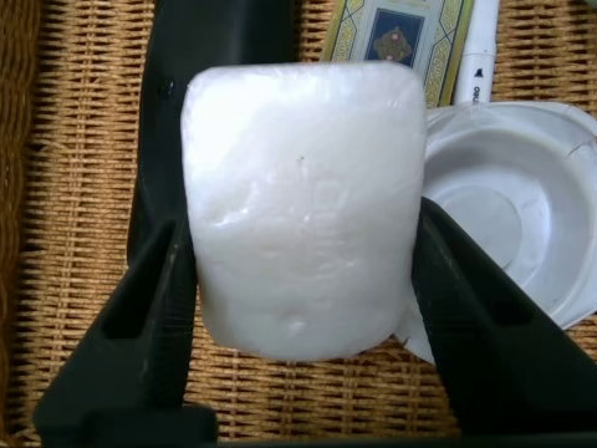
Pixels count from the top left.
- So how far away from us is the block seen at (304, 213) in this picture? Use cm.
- About 9.9 cm
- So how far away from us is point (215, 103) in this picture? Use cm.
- About 9.3 cm
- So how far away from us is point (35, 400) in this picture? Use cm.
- About 19.2 cm
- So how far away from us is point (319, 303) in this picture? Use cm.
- About 10.9 cm
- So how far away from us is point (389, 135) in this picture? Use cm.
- About 9.8 cm
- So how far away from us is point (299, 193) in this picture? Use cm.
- About 9.7 cm
